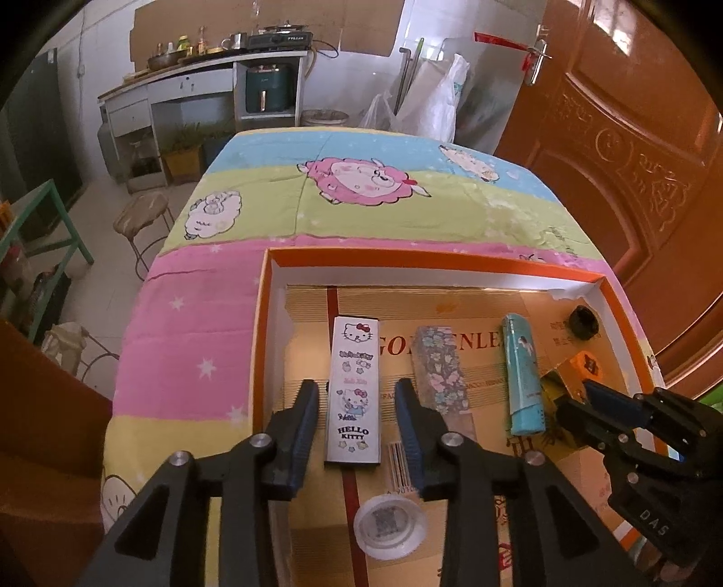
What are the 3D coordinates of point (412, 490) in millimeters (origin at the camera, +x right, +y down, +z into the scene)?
(25, 81, 108)

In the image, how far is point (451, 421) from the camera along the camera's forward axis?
11.2 cm

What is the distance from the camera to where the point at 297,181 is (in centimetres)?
24.3

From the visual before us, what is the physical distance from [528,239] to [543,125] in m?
0.666

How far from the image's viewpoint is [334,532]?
0.094 m

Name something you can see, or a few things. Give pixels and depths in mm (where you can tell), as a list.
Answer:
- orange tray [433,257]: 159 mm
- clear lid [390,526]

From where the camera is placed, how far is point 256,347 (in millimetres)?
111

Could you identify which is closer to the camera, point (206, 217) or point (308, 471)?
point (308, 471)

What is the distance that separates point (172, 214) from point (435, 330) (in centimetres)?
150.1

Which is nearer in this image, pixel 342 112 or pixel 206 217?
pixel 206 217

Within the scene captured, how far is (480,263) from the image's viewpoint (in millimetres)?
168

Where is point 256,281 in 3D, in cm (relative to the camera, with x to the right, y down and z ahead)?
(-6.5, -2.1, 16.8)

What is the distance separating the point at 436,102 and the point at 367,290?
1.221 meters

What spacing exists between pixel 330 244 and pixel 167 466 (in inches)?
6.76

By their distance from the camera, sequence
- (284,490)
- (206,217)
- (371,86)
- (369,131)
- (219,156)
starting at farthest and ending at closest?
(371,86), (369,131), (219,156), (206,217), (284,490)

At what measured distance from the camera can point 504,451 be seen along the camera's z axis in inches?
4.81

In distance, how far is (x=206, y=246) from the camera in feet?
0.587

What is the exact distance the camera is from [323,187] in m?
0.241
